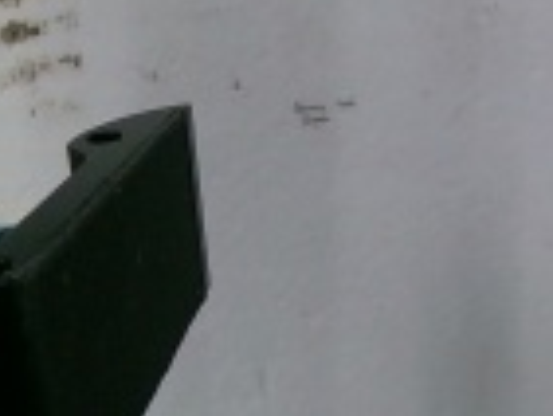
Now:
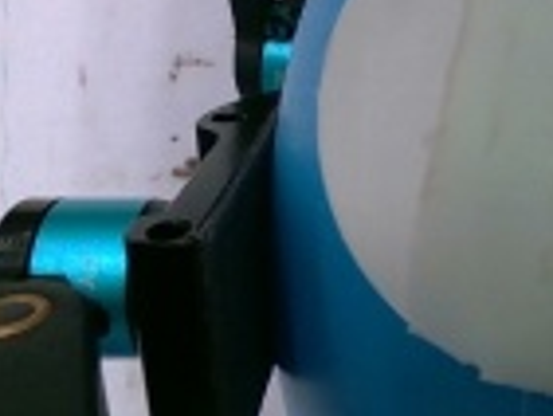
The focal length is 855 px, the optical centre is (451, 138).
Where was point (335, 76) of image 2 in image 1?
moved
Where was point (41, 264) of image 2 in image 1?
on the gripper
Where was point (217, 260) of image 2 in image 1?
on the gripper
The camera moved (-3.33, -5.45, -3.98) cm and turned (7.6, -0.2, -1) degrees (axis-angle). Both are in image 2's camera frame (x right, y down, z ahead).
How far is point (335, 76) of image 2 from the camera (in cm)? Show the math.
Same point in image 1: it moved, so can't triangulate
Depth ≈ 7.3 cm
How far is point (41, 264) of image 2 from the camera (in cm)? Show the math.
Same point in image 1: it moves with the camera, so can't triangulate
Depth ≈ 8.3 cm
